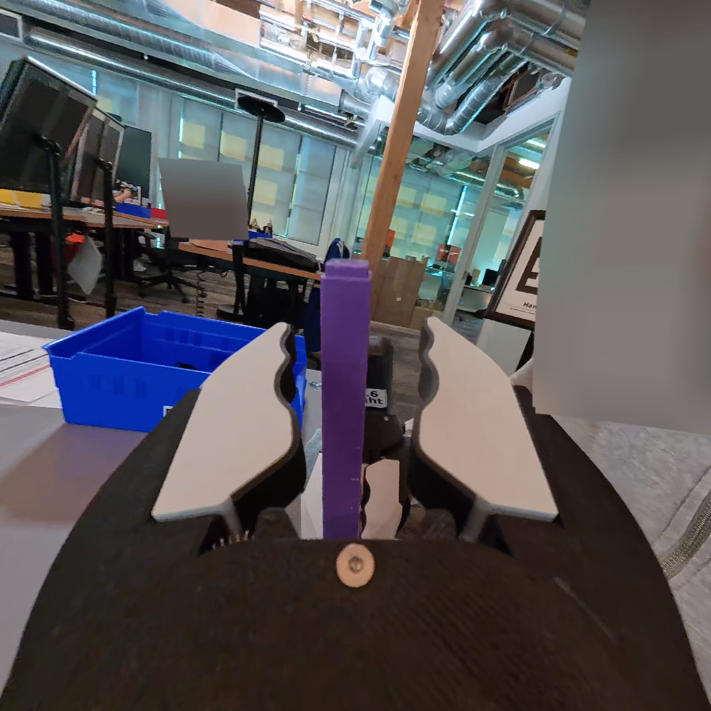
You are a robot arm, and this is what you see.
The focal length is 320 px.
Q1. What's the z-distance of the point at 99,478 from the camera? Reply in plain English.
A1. Approximately 340 mm.

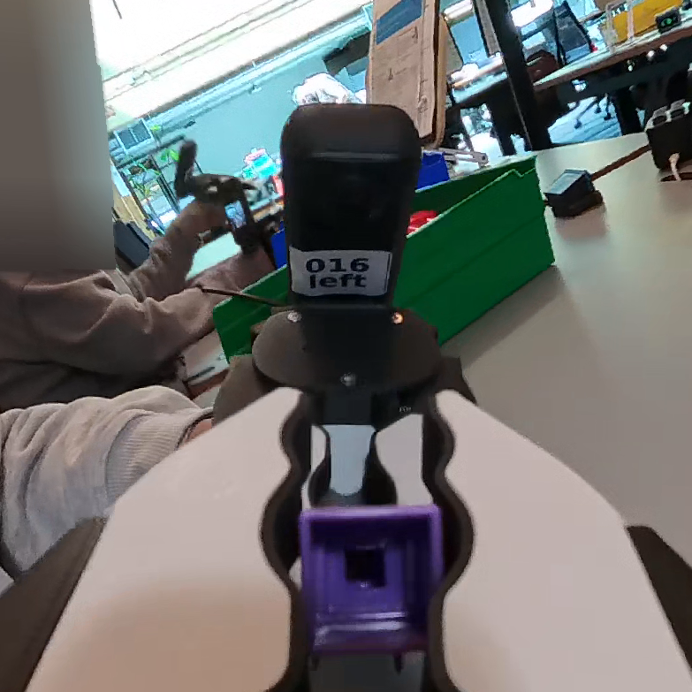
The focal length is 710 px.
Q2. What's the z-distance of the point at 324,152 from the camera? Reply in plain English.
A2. Approximately 232 mm.

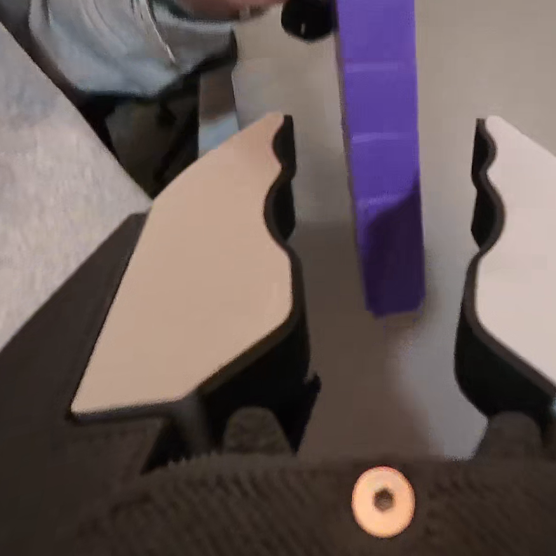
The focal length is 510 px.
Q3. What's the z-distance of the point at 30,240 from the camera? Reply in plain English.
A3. Approximately 282 mm.

